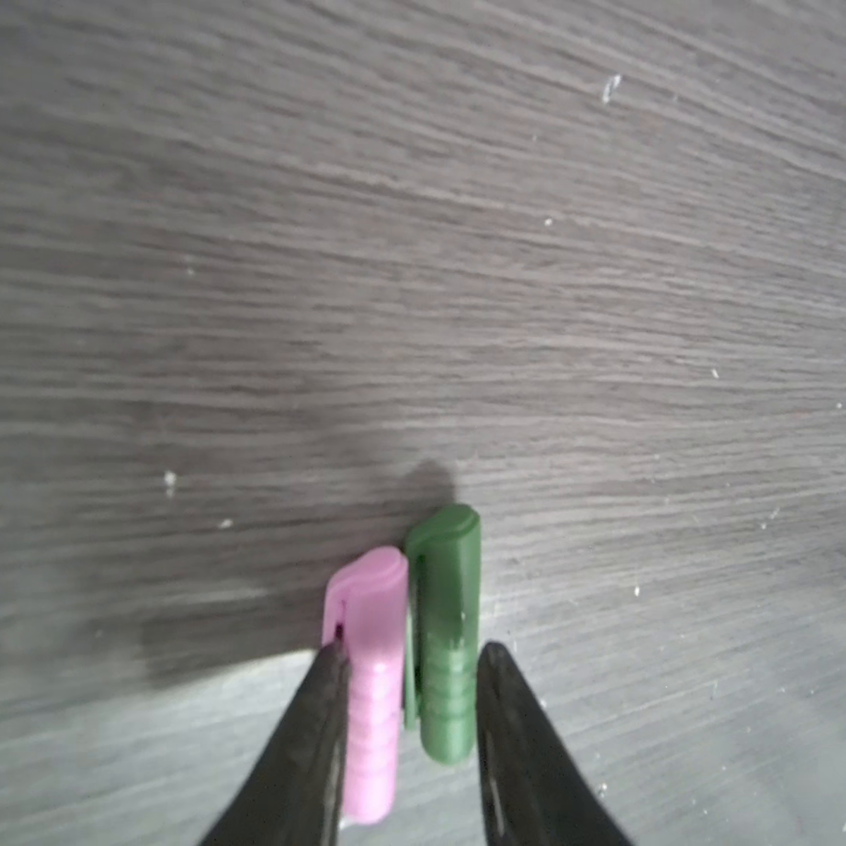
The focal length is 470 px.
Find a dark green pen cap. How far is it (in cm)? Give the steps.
Pixel: (445, 538)
Endpoints: (442, 508), (442, 763)
Size in pixels = 763 - 508 = 255 px
Actual size ≈ 5.6 cm
Depth = focal length · actual size / size in pixels = 470 · 5.6 / 255 = 10.3 cm
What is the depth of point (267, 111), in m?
0.076
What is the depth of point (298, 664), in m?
0.102
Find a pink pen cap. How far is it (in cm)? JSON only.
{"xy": [366, 589], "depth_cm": 9.5}
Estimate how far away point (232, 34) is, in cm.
7.2
